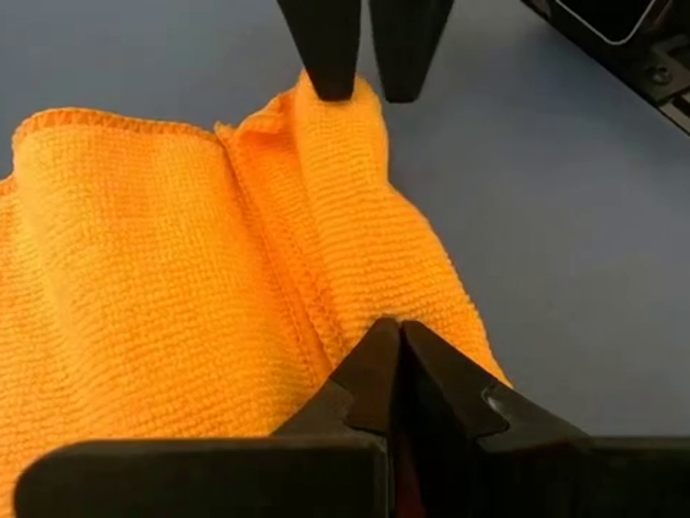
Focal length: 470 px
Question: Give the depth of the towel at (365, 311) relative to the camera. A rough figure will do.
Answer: 112 mm

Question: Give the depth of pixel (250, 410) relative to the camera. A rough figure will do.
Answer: 106 mm

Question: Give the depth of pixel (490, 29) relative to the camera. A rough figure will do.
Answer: 166 mm

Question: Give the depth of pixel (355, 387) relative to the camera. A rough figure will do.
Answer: 72 mm

